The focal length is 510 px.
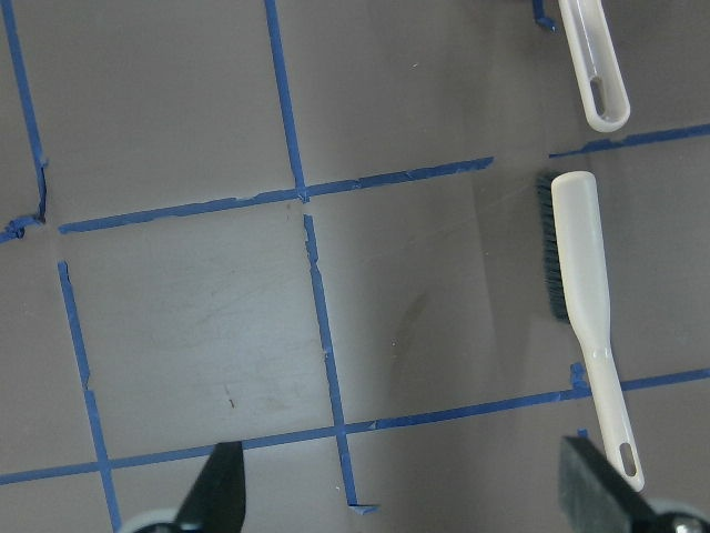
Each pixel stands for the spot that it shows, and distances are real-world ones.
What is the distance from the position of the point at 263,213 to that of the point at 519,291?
25.9 cm

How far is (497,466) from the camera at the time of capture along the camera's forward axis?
0.522m

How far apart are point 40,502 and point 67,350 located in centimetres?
16.3

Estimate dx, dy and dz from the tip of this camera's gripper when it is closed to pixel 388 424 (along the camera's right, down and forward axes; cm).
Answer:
(1.8, 9.9, 35.5)

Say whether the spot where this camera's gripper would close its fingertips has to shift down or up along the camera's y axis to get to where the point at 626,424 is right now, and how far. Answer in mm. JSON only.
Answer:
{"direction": "down", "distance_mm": 75}

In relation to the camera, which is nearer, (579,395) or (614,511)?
(614,511)

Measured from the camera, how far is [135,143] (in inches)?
19.04

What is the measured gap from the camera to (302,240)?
49.5cm

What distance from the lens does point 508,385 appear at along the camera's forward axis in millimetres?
513

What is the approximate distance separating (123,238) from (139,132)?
0.101 meters

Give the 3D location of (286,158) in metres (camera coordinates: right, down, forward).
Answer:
(-0.067, -0.104, 0.487)

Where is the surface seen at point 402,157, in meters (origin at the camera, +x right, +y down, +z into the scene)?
(0.042, -0.105, 0.487)

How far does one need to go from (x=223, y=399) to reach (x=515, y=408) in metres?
0.291

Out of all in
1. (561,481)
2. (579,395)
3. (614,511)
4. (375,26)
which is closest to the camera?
(614,511)

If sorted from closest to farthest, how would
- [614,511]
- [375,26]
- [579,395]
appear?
1. [614,511]
2. [375,26]
3. [579,395]

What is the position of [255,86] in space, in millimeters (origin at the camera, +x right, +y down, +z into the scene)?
(-95, -170, 479)

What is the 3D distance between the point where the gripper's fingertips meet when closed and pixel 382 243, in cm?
34.6

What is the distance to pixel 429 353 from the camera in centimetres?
50.8

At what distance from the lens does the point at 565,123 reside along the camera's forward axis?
0.486 m

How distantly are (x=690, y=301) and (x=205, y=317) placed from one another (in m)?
0.476

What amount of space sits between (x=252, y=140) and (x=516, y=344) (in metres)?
0.323

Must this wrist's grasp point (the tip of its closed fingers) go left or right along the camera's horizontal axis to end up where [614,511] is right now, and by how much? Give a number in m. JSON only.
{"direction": "right", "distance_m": 0.044}

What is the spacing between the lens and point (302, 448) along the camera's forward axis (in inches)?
20.37

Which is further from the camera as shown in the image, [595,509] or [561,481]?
[561,481]

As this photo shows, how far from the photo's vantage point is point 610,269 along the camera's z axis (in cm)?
50.1

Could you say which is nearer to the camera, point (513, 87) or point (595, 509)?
point (595, 509)

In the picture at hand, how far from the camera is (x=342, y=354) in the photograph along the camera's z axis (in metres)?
0.508
